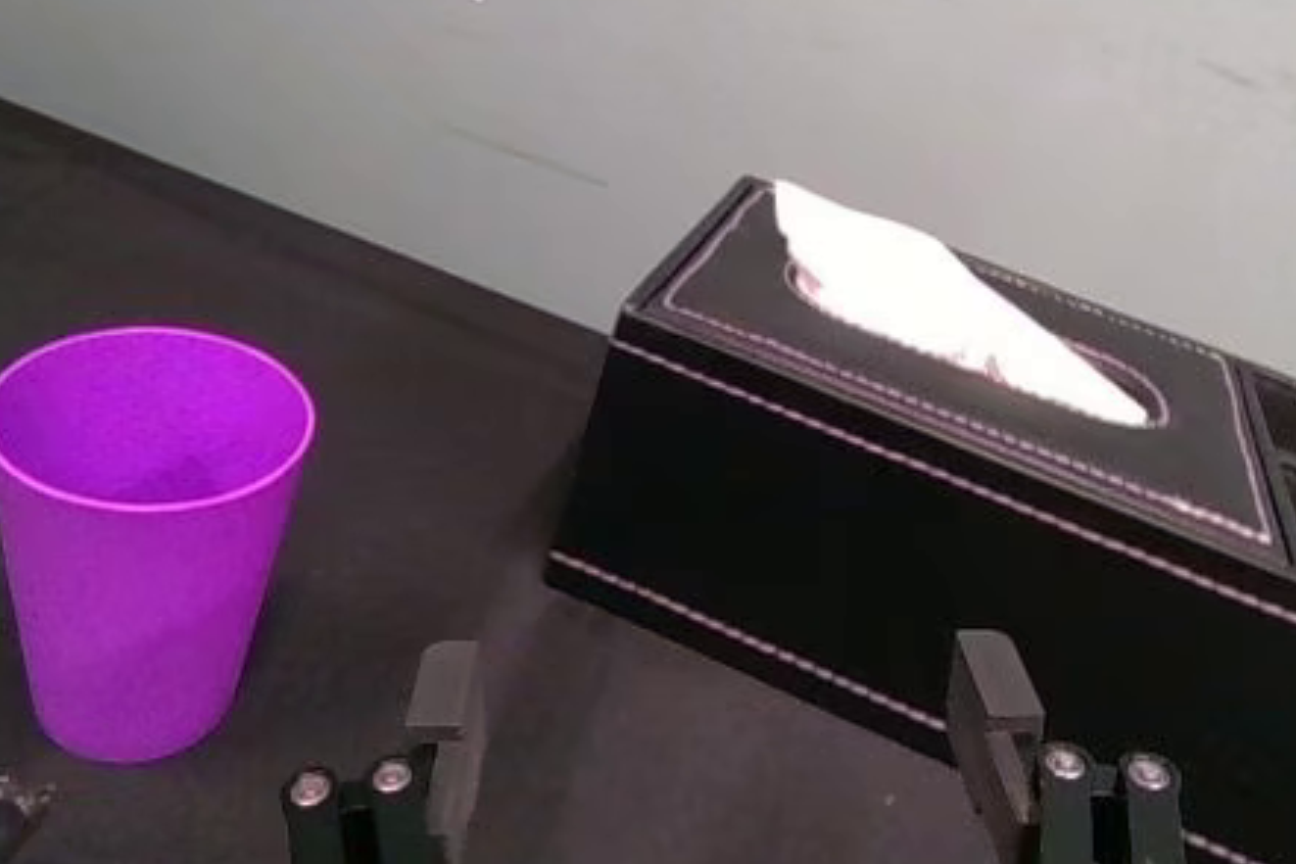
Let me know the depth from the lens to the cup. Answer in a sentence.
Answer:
The cup sits 27.4 centimetres from the camera.
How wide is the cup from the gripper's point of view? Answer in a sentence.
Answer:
The real-world width of the cup is close to 5.5 centimetres.
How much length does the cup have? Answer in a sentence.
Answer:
At full length, the cup measures close to 9.4 centimetres.
